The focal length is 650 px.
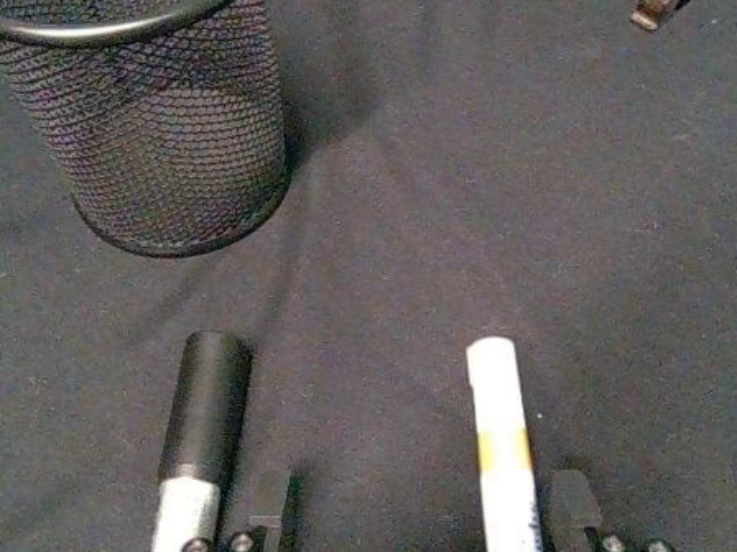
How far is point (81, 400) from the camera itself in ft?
0.67

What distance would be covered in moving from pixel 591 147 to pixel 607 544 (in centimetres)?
17.8

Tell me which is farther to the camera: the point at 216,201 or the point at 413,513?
the point at 216,201

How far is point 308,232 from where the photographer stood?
0.24 metres

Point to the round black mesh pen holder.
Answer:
[119, 74]

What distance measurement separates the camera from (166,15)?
157 mm

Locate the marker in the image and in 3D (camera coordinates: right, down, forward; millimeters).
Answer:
(507, 470), at (39, 55, 180)

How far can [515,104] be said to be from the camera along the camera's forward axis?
28.0 cm

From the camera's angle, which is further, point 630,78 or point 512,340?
point 630,78

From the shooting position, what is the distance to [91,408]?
204 mm

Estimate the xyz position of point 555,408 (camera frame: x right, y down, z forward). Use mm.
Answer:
(60, 42, 204)

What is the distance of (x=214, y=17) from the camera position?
17.1cm

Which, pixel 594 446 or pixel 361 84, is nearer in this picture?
pixel 594 446

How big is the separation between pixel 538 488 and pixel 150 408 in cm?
12.2

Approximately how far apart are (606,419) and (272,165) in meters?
0.14

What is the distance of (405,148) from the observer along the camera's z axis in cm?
26.5

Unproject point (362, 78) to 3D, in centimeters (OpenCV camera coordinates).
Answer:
(-0.2, -8.8, 28.8)

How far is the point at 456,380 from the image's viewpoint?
21.0cm

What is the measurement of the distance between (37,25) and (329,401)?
0.424 ft
